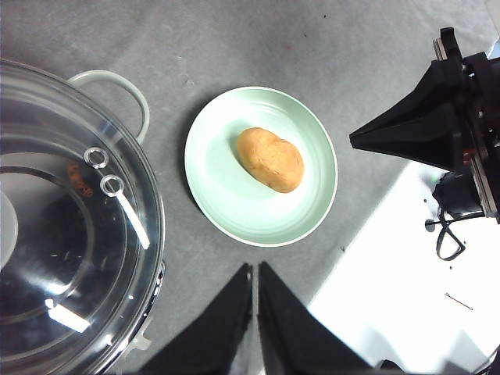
The real width of the potato at pixel 269,158 is roughly 5.7 cm.
At full length, the potato at pixel 269,158 measures close to 9.3 cm.
